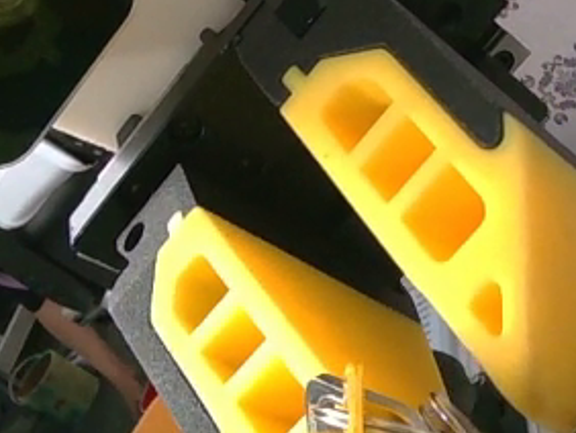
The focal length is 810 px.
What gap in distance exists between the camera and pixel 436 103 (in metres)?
0.116

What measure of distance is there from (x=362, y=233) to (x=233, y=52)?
5.1cm

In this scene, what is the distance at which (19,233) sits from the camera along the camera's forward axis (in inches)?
18.79

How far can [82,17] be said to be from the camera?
13.5 cm

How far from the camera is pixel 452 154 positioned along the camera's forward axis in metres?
0.112

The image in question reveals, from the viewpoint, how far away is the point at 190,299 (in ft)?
0.463

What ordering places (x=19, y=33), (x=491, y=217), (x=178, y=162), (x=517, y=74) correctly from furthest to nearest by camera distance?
1. (x=517, y=74)
2. (x=178, y=162)
3. (x=19, y=33)
4. (x=491, y=217)

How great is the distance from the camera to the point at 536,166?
10.5cm

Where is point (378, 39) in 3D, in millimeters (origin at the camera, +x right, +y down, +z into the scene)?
(14, -28, 125)

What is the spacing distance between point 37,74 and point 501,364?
0.293ft

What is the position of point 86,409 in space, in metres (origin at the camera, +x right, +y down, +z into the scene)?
(-0.815, 0.785, 3.396)

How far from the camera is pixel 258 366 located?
0.415ft

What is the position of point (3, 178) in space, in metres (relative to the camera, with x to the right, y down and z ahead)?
(-0.148, -0.020, 0.432)

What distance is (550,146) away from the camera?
11.0 centimetres

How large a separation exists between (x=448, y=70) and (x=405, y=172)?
0.016m

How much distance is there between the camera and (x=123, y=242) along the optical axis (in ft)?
0.538

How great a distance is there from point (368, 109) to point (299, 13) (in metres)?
0.025

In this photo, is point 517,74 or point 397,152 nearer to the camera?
point 397,152

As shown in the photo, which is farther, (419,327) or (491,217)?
(419,327)

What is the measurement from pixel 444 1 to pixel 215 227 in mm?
66

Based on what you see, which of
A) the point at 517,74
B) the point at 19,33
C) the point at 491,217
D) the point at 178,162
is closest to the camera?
the point at 491,217

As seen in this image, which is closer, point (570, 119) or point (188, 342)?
point (188, 342)
